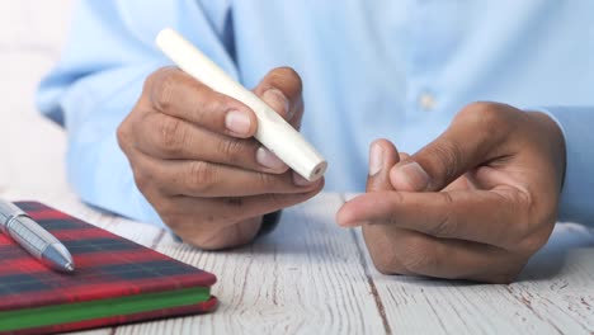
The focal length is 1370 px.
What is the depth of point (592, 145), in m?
0.735
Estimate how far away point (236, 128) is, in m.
0.627
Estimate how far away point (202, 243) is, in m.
0.724
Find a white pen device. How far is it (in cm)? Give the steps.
Position in the image: (262, 111)
Edges: (160, 32), (323, 174)
Apparent size = √((323 − 160)² + (174 − 32)²) = 216 px
Actual size ≈ 9.8 cm
Depth = focal length × actual size ÷ apparent size = 1370 × 9.8 ÷ 216 = 62.2 cm
